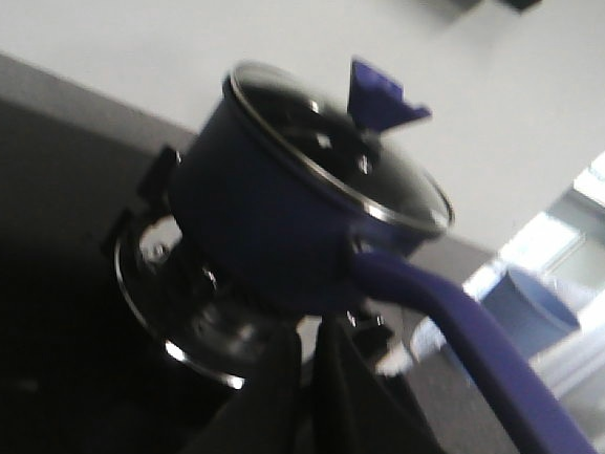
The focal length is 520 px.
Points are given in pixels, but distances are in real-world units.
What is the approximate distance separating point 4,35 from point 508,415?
1.645 ft

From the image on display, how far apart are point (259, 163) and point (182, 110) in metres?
0.329

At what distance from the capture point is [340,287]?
29.1 centimetres

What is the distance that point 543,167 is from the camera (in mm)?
797

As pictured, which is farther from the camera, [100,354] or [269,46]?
[269,46]

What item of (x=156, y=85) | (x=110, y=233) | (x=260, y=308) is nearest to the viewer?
(x=260, y=308)

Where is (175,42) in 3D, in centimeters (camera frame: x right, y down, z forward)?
(-12.6, -18.4, 51.4)

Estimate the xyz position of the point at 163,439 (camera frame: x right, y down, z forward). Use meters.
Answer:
(-0.071, 0.109, 0.271)

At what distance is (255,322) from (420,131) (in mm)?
437

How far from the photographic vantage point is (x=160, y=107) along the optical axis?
21.77 inches

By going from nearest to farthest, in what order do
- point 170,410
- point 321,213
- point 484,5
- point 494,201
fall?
point 321,213 < point 170,410 < point 484,5 < point 494,201

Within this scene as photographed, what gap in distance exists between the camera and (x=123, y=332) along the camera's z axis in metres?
0.307

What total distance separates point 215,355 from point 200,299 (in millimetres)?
36

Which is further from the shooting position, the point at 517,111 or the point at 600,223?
the point at 600,223

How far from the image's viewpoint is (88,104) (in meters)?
0.488

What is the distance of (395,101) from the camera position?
30.3 cm

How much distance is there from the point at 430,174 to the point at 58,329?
565mm

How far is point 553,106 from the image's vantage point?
72.0 cm

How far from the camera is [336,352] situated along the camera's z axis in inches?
3.78

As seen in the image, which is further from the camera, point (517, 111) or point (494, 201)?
point (494, 201)

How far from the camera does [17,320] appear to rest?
27.7 cm

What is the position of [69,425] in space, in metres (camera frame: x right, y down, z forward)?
(-0.109, 0.093, 0.250)

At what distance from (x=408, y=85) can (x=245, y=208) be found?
41.9 centimetres
